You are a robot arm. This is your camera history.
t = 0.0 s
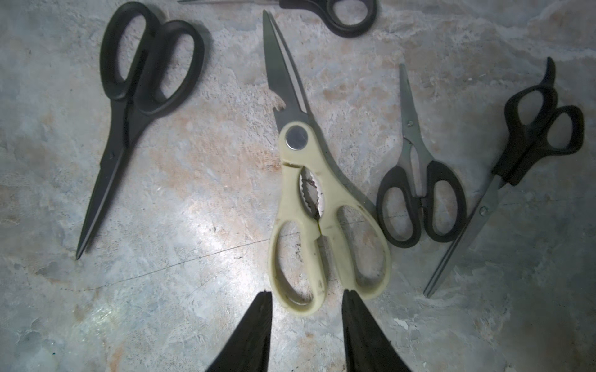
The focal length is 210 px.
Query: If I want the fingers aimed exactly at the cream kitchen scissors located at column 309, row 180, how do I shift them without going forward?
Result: The in-plane displacement between the gripper axis and the cream kitchen scissors located at column 309, row 180 amounts to 0.004 metres to the right and 0.023 metres up.
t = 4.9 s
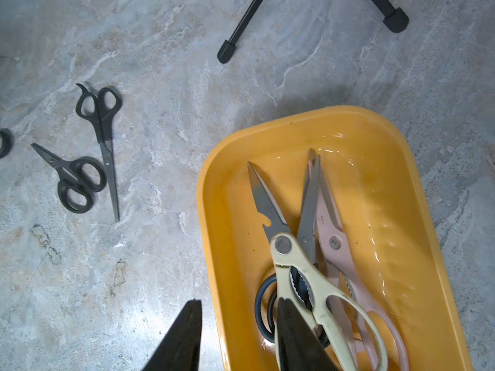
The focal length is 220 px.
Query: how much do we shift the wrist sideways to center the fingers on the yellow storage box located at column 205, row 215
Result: For the fingers to line up with the yellow storage box located at column 205, row 215, the hand should shift 0.025 metres to the left.
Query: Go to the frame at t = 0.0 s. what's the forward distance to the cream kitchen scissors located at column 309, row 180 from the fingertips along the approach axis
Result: The forward offset of the cream kitchen scissors located at column 309, row 180 from the gripper's fingertips along the approach axis is 0.072 metres.
